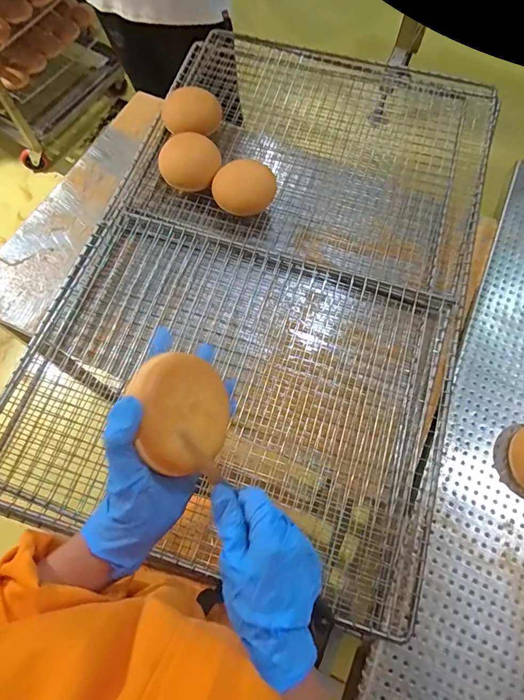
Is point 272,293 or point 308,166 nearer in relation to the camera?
point 272,293

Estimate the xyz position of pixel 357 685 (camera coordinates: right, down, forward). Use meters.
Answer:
(0.106, 0.370, 0.450)

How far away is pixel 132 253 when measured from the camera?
24.93 inches

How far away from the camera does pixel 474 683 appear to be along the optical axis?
0.461m

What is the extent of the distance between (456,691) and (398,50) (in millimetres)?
1998

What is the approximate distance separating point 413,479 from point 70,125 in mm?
1943

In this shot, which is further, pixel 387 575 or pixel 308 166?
pixel 308 166

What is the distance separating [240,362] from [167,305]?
0.144 metres

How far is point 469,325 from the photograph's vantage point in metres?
0.611

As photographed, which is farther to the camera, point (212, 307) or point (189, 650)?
point (212, 307)

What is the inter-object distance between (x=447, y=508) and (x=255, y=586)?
33.7 cm

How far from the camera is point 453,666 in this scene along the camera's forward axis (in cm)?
46.3

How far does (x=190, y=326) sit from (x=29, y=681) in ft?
1.438

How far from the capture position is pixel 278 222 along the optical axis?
26.15 inches

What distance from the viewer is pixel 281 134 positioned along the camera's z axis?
720 millimetres

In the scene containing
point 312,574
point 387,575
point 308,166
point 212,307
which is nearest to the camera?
point 312,574

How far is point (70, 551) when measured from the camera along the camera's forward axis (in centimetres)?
32.7

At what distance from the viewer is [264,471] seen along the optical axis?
522mm

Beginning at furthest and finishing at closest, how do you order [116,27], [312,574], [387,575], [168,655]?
[116,27], [387,575], [312,574], [168,655]

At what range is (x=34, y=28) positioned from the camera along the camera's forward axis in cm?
143.8

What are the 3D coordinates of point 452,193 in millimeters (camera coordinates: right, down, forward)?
(320, -262, 684)

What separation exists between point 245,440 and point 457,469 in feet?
0.923

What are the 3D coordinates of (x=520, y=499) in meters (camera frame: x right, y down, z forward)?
(0.339, 0.195, 0.535)
